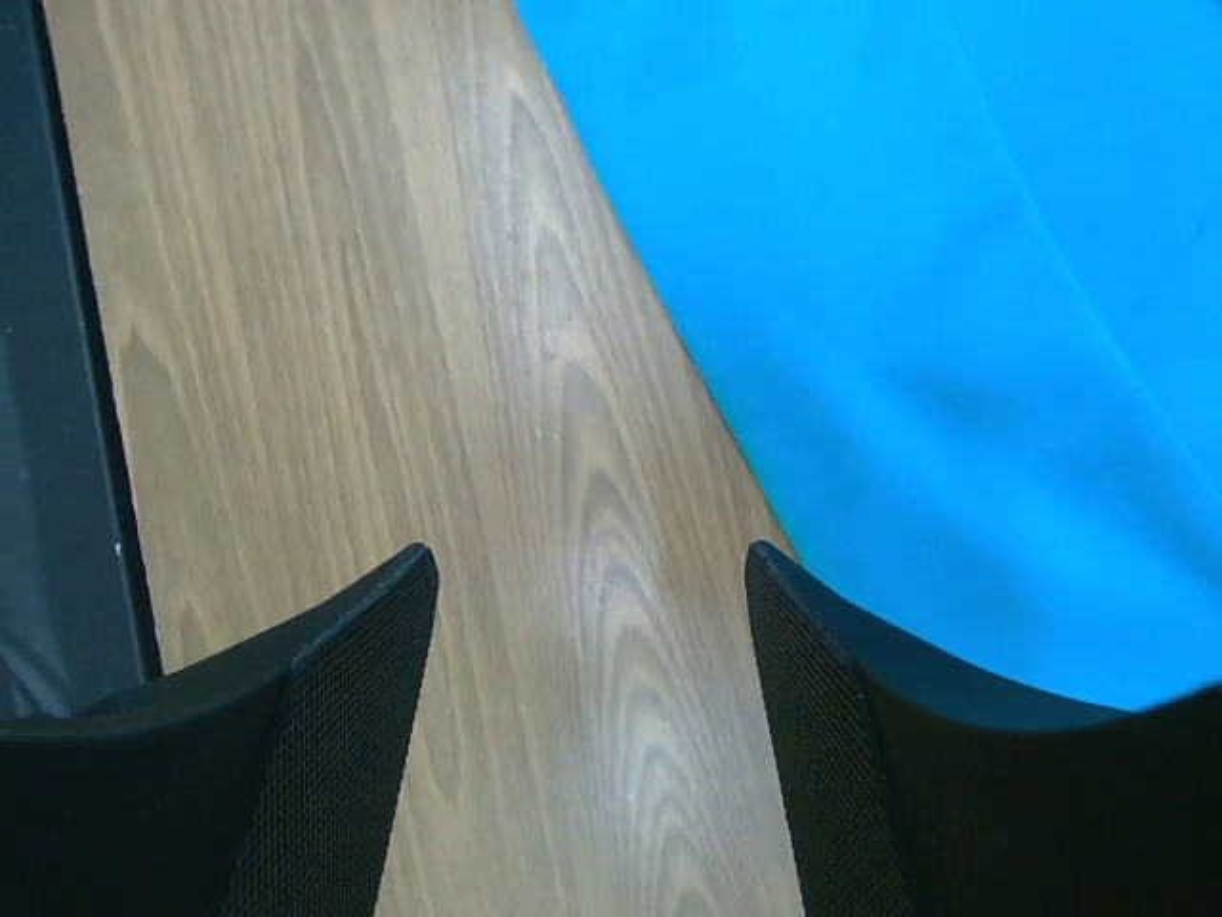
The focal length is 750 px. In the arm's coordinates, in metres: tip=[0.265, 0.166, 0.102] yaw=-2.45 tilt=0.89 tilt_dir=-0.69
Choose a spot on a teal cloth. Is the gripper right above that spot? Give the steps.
Teal cloth: pixel (923, 224)
Going straight down, the gripper lands at: (662, 523)
Error right in the picture ≈ 0.077 m
Error up in the picture ≈ 0.085 m
Picture right, in the arm's axes = (cos(yaw), sin(yaw)) = (cos(-2.45), sin(-2.45)) = (-0.770, -0.638)
Picture up, in the arm's axes = (-sin(yaw), cos(yaw)) = (0.638, -0.770)
Move = error right · picture right + error up · picture up = 0.077 · (-0.770, -0.638) + 0.085 · (0.638, -0.770) = (-0.005, -0.115) m
New position = tip + move = (0.265, 0.166) + (-0.005, -0.115) = (0.260, 0.051) m
Distance to move = √((-0.005)² + (-0.115)²) = 0.115 m
Lined up (within 0.02 m)? 0.115 ≥ 0.02, so no
